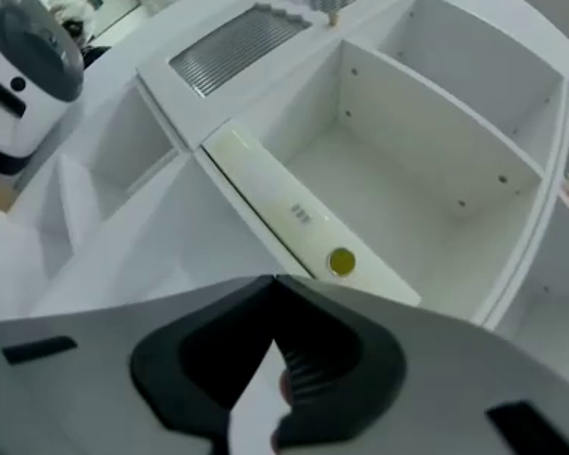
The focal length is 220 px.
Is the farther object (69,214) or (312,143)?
(312,143)

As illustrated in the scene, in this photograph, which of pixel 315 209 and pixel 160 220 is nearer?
pixel 315 209

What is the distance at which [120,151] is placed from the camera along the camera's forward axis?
1.468 ft

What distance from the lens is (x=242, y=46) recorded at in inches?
11.96

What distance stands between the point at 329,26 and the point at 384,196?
1.149 feet

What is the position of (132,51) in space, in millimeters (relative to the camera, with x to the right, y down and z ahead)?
(-796, -861, 777)

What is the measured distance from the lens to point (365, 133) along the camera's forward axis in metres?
0.462

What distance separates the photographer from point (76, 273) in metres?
0.295

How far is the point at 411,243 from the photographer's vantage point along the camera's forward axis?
431 mm

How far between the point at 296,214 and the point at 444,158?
30.0 cm

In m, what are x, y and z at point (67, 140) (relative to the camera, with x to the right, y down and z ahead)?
(-0.457, -0.153, 0.333)

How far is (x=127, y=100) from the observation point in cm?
36.4

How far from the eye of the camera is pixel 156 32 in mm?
793

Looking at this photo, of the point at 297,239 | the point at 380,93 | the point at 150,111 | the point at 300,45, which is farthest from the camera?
the point at 150,111

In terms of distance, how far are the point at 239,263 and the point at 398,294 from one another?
0.342 metres

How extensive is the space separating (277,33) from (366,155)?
0.321 meters

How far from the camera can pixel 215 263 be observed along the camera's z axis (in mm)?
495

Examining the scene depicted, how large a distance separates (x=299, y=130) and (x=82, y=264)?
1.514 ft

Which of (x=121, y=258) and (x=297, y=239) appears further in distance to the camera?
(x=121, y=258)

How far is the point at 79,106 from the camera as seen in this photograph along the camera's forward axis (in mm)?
733

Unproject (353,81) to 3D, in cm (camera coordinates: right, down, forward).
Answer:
(13.5, -26.8, 35.6)

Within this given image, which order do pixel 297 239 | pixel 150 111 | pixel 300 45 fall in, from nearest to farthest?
pixel 297 239 < pixel 300 45 < pixel 150 111

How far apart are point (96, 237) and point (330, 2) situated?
23.71 inches
